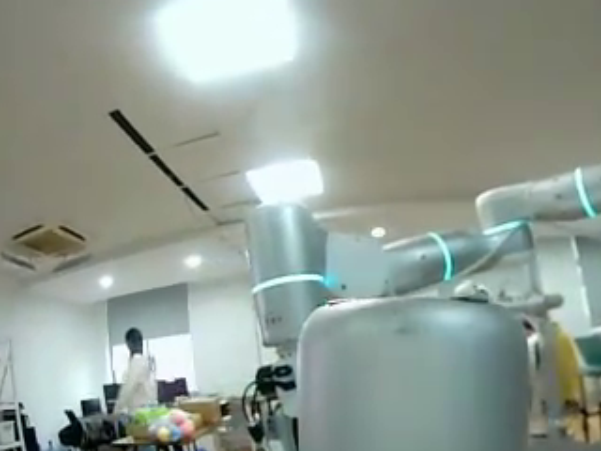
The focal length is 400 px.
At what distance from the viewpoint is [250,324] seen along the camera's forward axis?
4.941 meters

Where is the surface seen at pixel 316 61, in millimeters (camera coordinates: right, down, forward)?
(32, -963, 2204)

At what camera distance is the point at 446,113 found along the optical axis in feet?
8.933

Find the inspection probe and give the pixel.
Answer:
(414, 406)

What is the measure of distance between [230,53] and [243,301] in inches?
142.35

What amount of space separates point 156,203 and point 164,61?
184.9 centimetres

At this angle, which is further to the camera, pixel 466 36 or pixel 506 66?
pixel 506 66

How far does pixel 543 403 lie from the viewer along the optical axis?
1811mm

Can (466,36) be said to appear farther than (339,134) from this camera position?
No

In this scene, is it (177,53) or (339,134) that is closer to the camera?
(177,53)

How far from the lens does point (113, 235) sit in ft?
13.324

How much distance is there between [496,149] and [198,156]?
2.464m

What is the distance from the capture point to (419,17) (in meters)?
1.870

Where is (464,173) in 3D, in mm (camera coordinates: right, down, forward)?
(1531, -543, 3593)

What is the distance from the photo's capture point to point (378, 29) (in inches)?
77.45

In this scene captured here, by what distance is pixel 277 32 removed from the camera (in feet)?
6.194

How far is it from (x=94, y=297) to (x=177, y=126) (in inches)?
154.03

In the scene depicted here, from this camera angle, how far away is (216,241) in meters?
4.486
